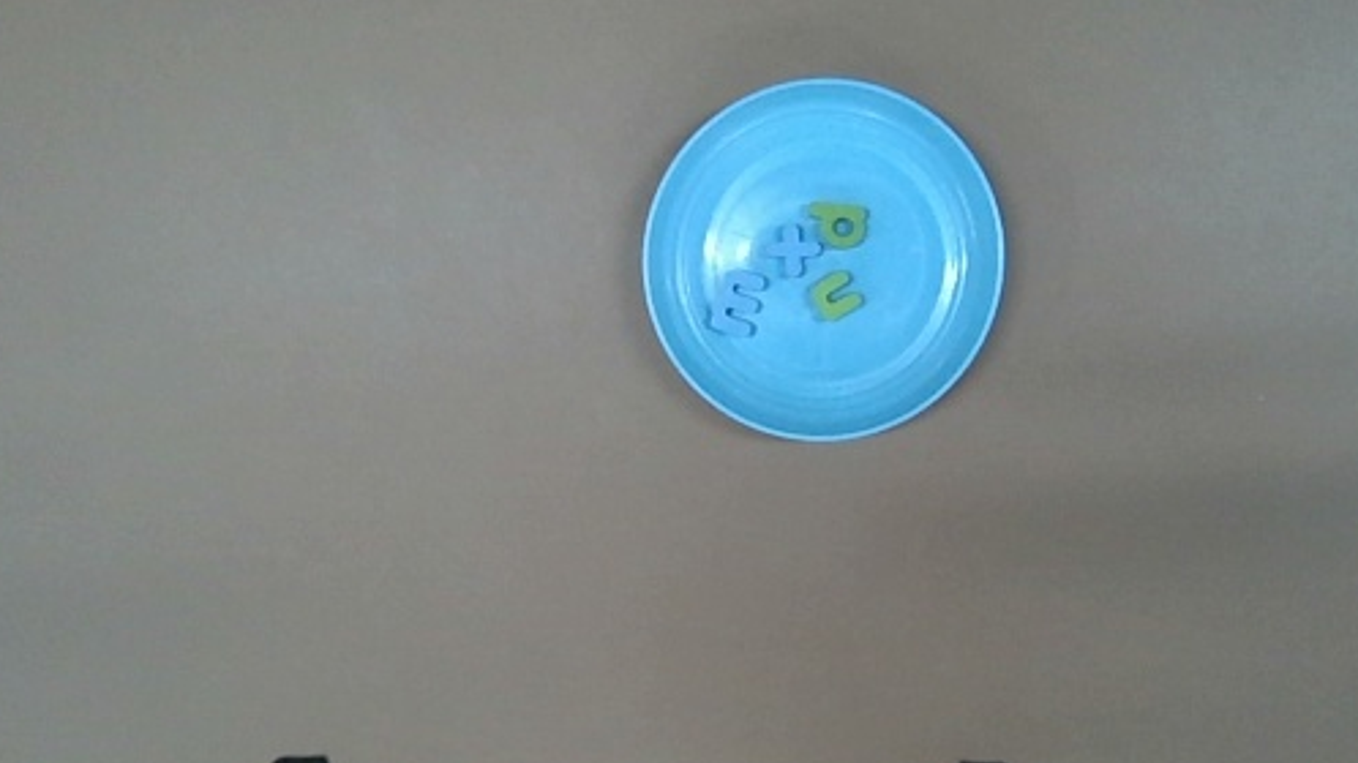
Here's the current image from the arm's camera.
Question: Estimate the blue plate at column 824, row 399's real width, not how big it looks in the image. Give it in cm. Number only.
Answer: 20.0

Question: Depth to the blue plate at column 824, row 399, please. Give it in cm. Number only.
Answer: 61.0

